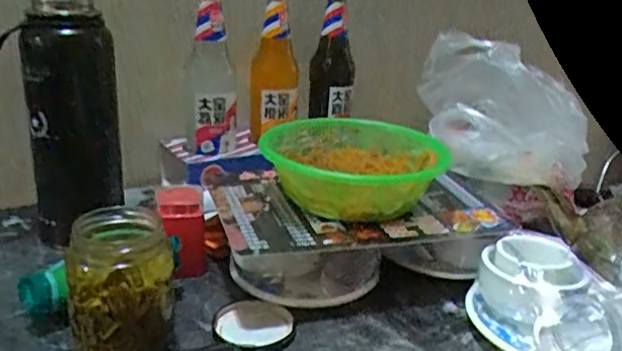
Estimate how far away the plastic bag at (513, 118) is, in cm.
70.2
